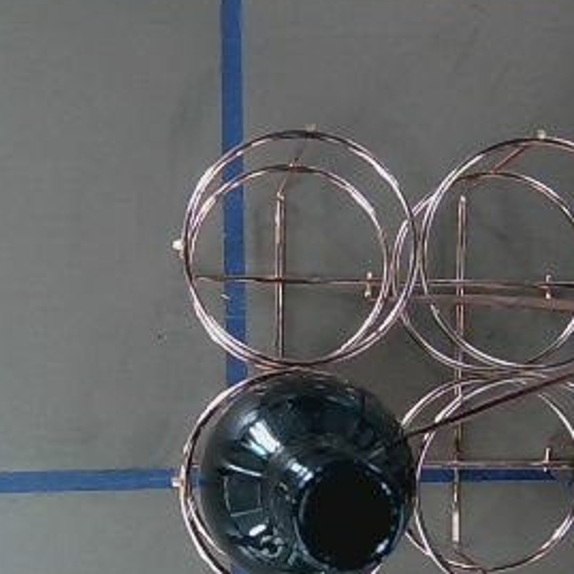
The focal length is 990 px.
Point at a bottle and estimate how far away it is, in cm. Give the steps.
Position in the image: (301, 429)
Edge pixels: (231, 557), (382, 406)
Apparent size = √((382 - 231)² + (557 - 406)²) = 214 px
Physical size ≈ 6.8 cm
Depth = focal length · physical size / apparent size = 990 · 6.8 / 214 = 31.5 cm
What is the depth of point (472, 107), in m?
0.471
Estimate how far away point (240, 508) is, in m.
0.307
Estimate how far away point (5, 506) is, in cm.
46.7
